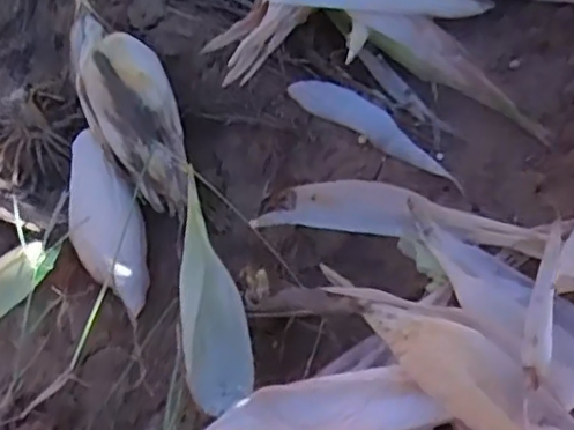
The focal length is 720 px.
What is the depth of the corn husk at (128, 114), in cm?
65.7
